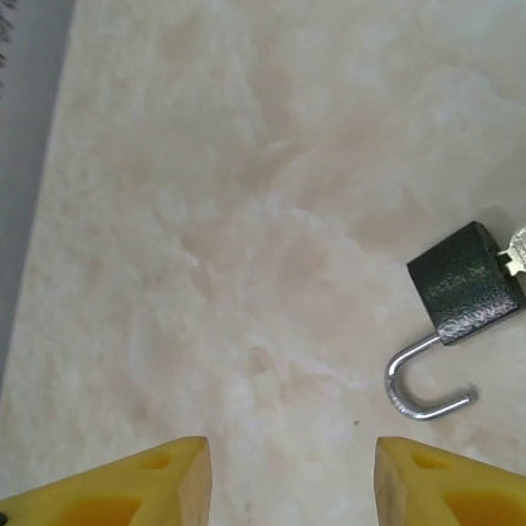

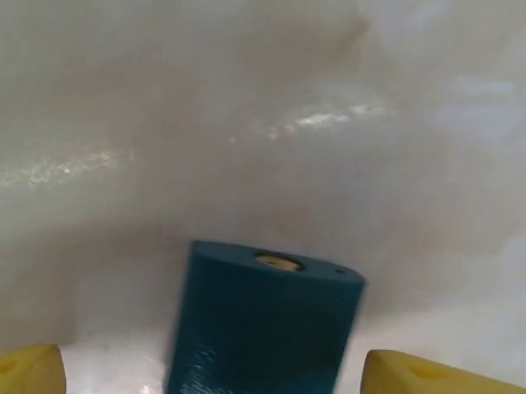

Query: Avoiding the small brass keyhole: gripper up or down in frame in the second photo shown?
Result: down
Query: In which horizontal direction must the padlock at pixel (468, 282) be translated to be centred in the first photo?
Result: left
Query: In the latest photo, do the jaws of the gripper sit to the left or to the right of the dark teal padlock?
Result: left
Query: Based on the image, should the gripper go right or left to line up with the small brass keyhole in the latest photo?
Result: right
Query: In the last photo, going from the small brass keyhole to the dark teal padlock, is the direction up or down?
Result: down
